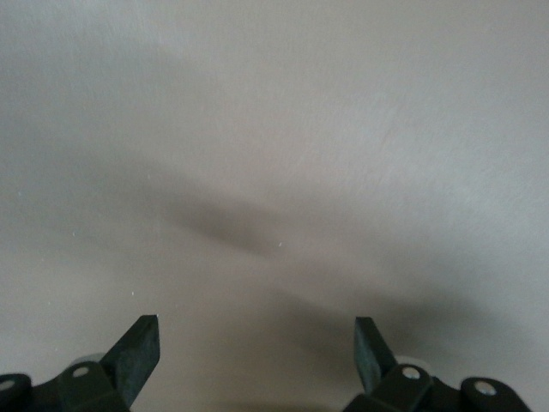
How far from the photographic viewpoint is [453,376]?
284mm

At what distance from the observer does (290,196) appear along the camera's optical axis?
232 mm

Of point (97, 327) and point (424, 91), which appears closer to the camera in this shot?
point (424, 91)

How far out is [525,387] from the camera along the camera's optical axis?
291mm

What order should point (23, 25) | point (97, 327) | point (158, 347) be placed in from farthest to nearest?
point (97, 327)
point (23, 25)
point (158, 347)

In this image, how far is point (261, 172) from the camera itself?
0.226 m

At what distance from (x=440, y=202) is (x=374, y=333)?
0.144m

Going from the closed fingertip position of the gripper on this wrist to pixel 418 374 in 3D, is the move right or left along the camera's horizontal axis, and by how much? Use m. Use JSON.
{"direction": "right", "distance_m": 0.054}

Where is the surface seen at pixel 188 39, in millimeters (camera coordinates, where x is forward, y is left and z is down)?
(202, 54, -104)

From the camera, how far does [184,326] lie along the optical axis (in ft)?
0.838

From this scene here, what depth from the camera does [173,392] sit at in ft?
0.892

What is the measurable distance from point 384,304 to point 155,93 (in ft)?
0.737

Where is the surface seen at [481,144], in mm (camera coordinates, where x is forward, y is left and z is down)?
(230, -142, -45)

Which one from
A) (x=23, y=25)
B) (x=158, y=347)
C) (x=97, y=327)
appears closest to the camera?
(x=158, y=347)

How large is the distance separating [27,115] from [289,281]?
0.679 feet

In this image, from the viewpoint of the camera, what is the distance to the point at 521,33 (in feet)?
0.694

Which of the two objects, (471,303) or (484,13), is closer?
(484,13)

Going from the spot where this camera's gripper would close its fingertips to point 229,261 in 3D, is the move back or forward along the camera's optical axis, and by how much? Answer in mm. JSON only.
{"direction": "forward", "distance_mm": 79}

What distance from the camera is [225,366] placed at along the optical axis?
26.8cm

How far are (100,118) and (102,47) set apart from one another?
0.042 meters

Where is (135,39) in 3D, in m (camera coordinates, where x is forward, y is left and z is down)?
(0.200, 0.086, -0.104)

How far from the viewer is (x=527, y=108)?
225 millimetres

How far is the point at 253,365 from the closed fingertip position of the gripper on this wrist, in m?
0.123

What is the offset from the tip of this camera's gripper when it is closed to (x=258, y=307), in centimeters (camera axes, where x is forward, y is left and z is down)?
(9.0, 0.4, 1.3)

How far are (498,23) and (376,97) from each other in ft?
0.289

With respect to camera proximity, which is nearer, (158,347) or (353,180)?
(158,347)

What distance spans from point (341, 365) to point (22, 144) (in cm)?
28.3
